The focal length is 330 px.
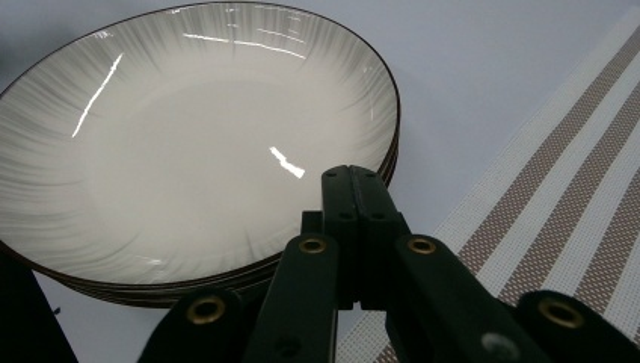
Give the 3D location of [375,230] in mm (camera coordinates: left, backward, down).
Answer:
(-13, -76, 11)

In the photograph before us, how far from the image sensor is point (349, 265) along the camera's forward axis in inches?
3.06

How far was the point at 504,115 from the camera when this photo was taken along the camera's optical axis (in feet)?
0.691

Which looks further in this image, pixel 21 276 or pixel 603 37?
pixel 603 37

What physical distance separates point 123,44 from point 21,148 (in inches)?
3.10

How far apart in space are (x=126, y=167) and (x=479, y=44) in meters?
0.270

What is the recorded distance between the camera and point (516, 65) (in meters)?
0.246

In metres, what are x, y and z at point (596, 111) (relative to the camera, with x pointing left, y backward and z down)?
(-0.180, -0.211, -0.045)

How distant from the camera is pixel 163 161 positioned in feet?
0.580

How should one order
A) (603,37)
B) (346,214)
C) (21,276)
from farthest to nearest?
(603,37) → (21,276) → (346,214)

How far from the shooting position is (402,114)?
212mm

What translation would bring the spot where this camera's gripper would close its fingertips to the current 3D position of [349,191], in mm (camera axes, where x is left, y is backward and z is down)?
(0, 19, -4)

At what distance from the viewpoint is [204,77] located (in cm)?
21.0

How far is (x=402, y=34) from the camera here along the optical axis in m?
0.275

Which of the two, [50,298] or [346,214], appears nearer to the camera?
[346,214]

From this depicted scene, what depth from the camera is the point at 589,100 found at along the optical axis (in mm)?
218

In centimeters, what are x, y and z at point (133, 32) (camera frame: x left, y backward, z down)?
(11.0, -19.3, -8.8)

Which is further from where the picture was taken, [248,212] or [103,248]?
[248,212]

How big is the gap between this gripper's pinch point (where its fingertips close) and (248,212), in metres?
0.064

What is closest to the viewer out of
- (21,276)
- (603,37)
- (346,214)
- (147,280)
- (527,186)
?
(346,214)

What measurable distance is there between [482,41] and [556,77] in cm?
6.3

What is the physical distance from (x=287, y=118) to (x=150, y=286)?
0.124 meters

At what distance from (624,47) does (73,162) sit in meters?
0.390

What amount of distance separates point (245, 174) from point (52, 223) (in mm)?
84

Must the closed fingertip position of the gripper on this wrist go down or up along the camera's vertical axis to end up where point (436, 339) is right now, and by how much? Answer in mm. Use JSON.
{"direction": "down", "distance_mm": 18}

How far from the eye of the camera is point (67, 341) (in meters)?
0.129

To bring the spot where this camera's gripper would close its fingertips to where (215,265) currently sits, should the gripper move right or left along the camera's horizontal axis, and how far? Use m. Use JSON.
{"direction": "left", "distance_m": 0.051}
